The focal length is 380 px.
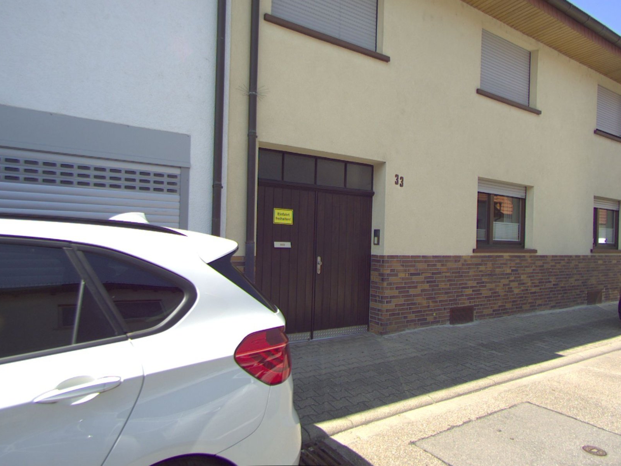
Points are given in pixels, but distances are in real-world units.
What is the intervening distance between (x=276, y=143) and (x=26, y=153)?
8.93 ft

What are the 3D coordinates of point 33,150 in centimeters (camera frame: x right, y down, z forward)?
(-257, -74, 347)

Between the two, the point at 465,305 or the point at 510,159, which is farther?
the point at 510,159

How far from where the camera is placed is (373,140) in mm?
5781

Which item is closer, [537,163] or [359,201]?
[359,201]

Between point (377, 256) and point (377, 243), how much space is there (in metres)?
0.19

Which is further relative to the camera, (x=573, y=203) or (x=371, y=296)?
(x=573, y=203)

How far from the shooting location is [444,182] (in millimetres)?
6674

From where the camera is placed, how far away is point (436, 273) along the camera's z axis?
6.56m

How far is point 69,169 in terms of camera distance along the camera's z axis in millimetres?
3627

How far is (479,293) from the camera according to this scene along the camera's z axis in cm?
722

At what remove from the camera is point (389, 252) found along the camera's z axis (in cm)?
601

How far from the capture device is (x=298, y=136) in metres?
5.10

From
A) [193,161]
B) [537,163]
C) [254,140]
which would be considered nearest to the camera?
[193,161]

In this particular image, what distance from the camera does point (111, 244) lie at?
1.36m

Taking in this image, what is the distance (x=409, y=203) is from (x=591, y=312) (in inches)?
211

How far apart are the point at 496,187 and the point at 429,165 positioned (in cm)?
218

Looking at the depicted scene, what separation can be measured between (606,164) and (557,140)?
96.9 inches

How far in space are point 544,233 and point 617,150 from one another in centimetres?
418

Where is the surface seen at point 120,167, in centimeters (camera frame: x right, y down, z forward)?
(-196, -65, 387)

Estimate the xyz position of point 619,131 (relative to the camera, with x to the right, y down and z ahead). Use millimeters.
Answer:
(8363, -2641, 10683)

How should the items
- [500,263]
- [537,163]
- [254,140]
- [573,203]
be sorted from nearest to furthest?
[254,140] → [500,263] → [537,163] → [573,203]

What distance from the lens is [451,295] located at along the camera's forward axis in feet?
22.2
